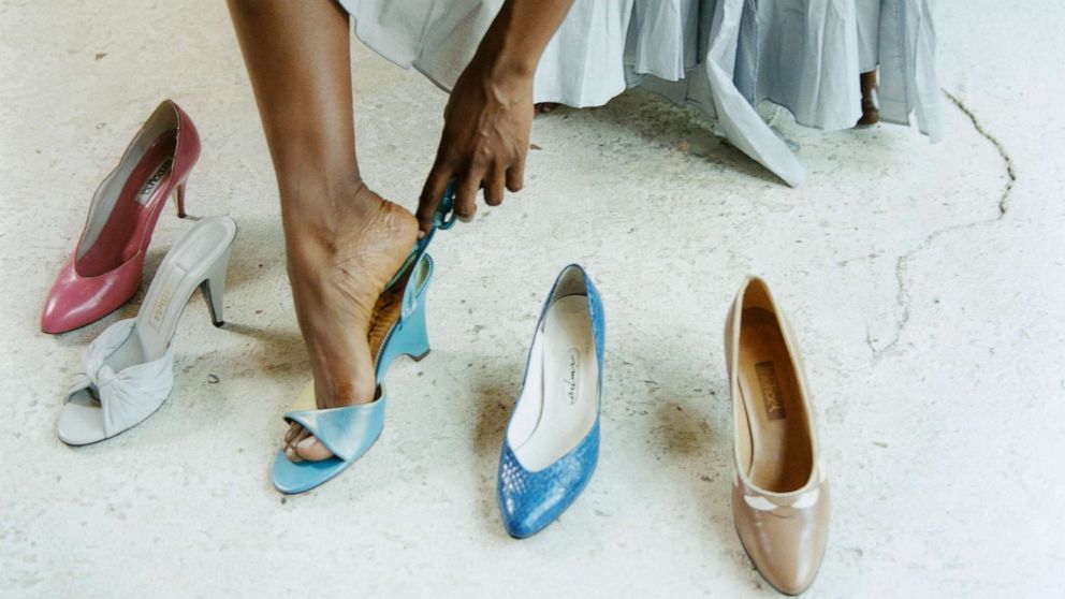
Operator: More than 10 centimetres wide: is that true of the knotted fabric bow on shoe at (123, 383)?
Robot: no
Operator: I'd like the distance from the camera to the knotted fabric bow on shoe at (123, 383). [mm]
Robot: Somewhere near 1126 millimetres.
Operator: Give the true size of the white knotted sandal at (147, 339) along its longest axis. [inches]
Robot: About 8.8 inches, I think.
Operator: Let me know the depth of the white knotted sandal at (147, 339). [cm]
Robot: About 117.9 centimetres.
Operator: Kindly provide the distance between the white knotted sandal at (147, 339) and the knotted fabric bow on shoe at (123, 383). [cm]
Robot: approx 6.2 centimetres
